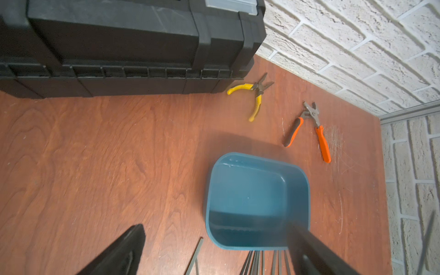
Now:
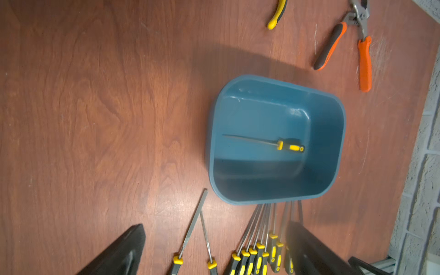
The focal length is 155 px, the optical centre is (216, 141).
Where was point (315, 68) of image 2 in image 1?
[284, 145]
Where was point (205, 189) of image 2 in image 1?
[201, 237]
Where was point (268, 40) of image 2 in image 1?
[249, 128]
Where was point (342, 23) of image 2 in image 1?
[299, 117]
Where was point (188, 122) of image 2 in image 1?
[192, 181]
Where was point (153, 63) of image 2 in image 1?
[173, 141]
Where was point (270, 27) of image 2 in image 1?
[250, 120]
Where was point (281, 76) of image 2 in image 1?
[261, 150]
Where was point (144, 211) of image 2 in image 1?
[149, 254]
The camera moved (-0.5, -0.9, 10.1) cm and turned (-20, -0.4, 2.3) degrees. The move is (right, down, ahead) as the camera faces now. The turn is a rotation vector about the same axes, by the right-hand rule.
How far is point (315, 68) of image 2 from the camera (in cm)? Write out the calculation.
Same point in image 1: (284, 145)
Lens distortion: small
Without the rotation = (284, 145) rotated by (20, 0.4, -2.3) degrees = (288, 86)
Parallax in x = 288 - 315 = -27 px
Pixels from centre = 288 - 216 = 72 px
Depth = (focal length · move right - pixels from centre · move ahead) / parallax = (155 · (-0.5) - 72 · 10.1) / (-27) = (-77.5 - 727.2) / (-27) = -804.7 / (-27) = 29.8 cm
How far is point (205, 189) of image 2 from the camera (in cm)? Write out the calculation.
Same point in image 1: (201, 237)
Lens distortion: small, but non-square pixels can throw off triangulation
Estimated depth ≈ 26.9 cm
